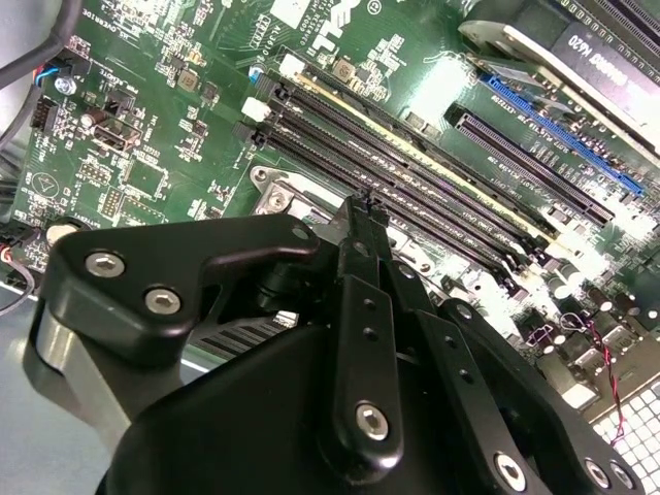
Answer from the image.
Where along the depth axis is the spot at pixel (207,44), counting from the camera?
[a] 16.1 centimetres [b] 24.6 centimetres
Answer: a
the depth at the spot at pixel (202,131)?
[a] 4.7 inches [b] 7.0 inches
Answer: b
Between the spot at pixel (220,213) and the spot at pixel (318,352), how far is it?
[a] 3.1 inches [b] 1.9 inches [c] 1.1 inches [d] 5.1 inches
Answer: d
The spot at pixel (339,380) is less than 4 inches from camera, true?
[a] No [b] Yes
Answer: b
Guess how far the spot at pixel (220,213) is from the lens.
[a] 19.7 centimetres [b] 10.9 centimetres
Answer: a
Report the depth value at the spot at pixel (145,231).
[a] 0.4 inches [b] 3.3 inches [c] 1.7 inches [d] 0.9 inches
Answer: b
